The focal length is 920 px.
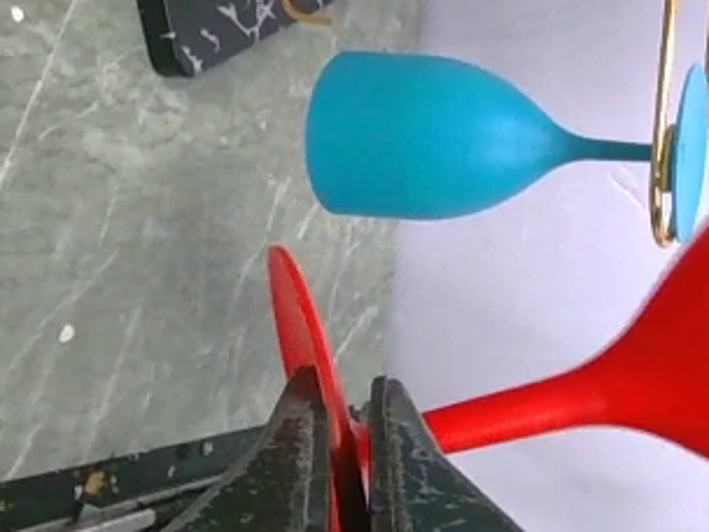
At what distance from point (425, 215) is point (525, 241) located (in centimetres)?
43.3

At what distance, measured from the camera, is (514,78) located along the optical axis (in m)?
0.863

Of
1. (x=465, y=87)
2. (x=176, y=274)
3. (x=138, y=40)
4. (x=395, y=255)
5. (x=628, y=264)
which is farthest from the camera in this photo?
(x=395, y=255)

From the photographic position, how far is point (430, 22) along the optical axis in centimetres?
87.7

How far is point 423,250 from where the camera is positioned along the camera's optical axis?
891 millimetres

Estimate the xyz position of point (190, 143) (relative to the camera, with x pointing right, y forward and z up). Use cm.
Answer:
(-9.9, 55.3, 7.4)

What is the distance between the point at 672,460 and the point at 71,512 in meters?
0.517

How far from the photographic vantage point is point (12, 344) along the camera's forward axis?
442 mm

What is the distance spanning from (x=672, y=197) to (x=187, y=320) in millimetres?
320

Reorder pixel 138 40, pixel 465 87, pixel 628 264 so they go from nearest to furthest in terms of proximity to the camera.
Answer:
pixel 465 87
pixel 138 40
pixel 628 264

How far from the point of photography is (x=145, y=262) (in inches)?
20.78

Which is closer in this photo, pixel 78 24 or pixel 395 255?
pixel 78 24

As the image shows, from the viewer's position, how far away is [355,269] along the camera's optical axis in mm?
786

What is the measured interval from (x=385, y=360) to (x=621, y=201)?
0.860 feet

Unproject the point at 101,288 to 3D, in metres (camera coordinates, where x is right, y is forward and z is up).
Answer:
(-0.137, 0.497, -0.012)

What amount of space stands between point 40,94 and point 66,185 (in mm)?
47

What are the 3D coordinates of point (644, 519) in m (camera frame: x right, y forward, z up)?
(0.256, 0.796, -0.223)

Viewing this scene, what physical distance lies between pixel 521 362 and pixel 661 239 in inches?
18.99

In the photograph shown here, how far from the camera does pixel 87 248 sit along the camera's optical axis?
48.3 cm

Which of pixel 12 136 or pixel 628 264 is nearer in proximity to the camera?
pixel 12 136

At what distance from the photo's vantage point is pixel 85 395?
49.2cm

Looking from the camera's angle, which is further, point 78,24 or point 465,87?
point 78,24

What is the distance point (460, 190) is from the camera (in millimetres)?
410
